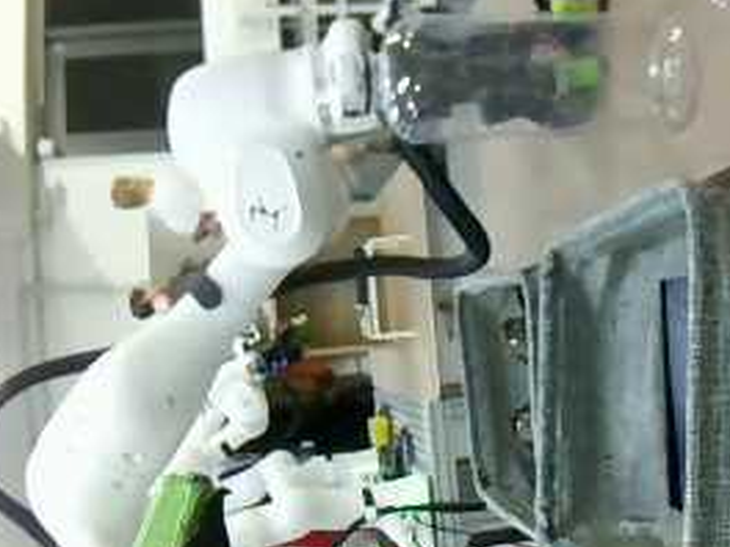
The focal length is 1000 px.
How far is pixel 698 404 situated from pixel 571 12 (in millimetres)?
423

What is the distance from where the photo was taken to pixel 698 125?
24.85 inches

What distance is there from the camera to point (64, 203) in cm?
576.6

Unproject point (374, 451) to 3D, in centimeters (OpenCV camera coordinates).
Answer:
(2.3, 50.0, 280.8)

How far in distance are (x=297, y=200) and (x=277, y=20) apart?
14.521 feet

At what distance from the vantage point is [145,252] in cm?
578.8

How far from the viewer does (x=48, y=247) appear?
18.922 feet

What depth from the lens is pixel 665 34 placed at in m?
0.66

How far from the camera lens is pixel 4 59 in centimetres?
533.6

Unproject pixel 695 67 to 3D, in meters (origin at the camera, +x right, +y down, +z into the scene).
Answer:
(0.216, -0.136, 0.630)

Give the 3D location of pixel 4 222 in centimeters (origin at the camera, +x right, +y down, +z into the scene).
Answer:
(-198.0, -27.1, 529.8)

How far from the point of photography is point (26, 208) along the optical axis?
221.31 inches

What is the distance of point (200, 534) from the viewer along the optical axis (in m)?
0.14

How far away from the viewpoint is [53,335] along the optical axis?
578.0 cm
